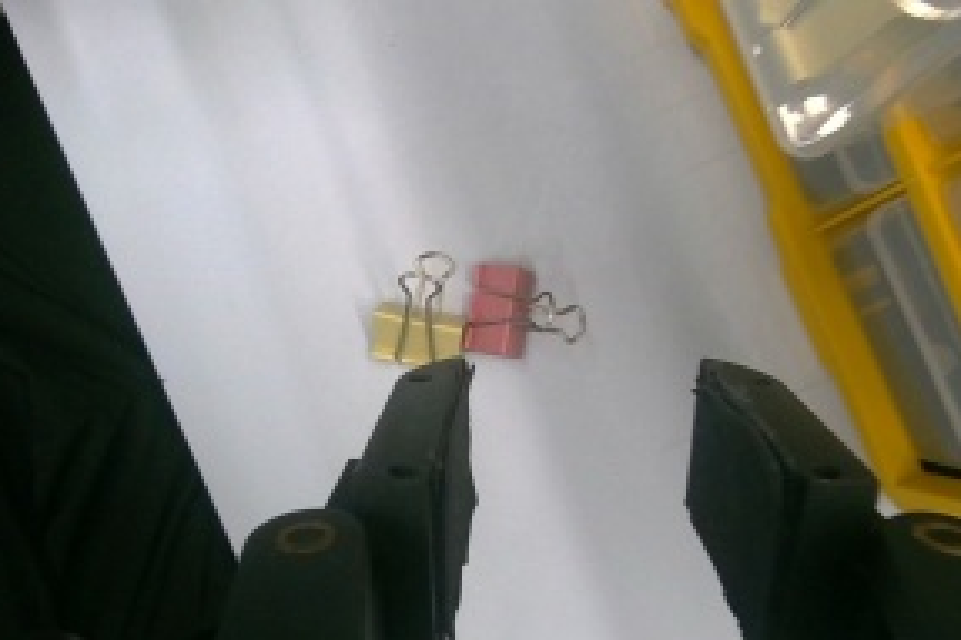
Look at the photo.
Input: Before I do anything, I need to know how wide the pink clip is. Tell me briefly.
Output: Something like 2.8 centimetres.
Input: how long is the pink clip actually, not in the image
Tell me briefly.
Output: I'd guess 4.0 centimetres.
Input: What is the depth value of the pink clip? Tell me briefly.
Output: Roughly 33.7 centimetres from the viewpoint.
